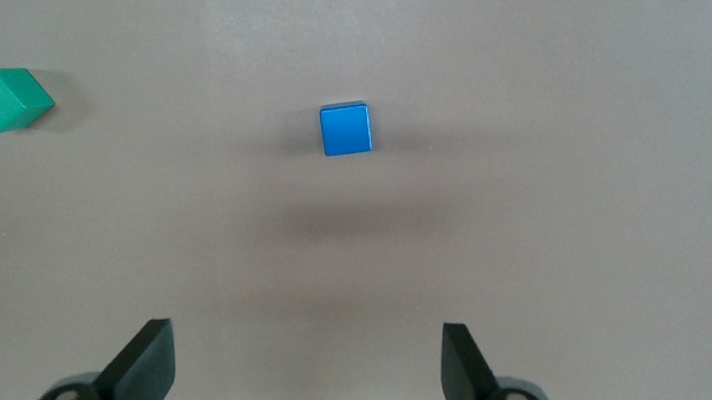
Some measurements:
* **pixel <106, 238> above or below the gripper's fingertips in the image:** above
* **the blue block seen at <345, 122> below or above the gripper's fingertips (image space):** above
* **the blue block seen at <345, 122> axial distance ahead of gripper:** 32.1 centimeters
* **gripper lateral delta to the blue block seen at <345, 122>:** 1.7 centimeters right
